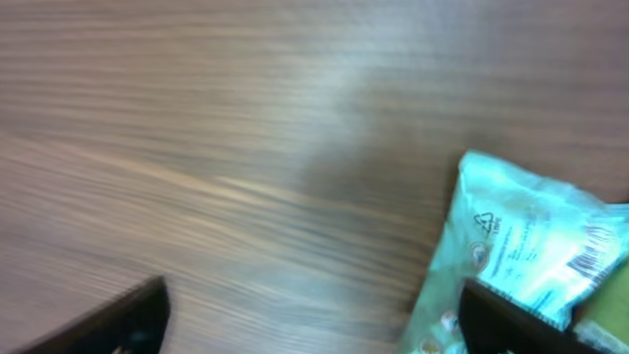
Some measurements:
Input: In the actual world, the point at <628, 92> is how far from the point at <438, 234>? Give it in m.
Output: 0.106 metres
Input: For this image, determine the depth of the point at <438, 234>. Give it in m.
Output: 0.176 metres
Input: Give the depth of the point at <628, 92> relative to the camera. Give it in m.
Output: 0.145 metres
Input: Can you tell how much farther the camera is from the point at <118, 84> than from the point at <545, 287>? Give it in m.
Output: 0.046 metres
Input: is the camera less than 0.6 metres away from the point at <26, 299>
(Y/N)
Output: Y
